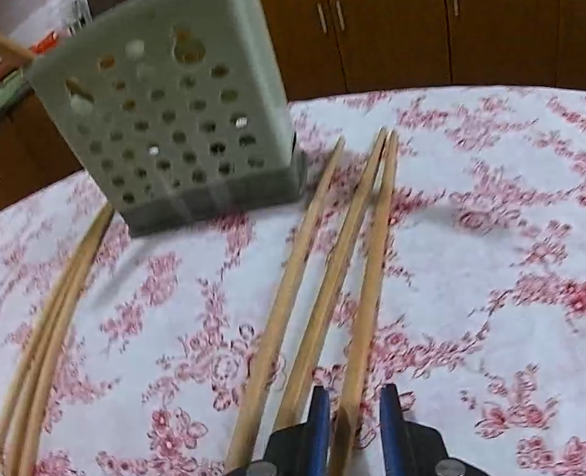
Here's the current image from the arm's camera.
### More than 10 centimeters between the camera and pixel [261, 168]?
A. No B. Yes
B

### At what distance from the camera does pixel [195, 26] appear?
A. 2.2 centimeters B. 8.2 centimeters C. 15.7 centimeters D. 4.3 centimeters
C

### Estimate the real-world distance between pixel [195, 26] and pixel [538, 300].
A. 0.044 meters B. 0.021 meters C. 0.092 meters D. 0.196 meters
D

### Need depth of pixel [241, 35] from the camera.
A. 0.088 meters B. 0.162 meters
B

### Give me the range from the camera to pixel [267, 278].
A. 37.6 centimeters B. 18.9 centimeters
B

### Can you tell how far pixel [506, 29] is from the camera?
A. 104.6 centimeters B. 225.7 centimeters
A

